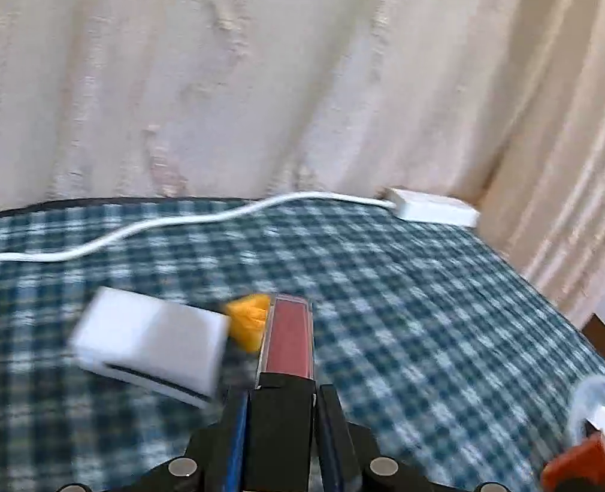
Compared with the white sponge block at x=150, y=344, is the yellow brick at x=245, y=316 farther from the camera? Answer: yes
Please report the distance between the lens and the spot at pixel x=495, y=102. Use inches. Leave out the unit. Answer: 18.7
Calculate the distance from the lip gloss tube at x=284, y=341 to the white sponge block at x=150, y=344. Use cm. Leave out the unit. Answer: 8.9
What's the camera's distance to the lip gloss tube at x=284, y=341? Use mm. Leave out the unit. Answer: 130
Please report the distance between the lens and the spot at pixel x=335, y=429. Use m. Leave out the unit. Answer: 0.087
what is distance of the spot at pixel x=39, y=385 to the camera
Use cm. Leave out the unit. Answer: 16.3
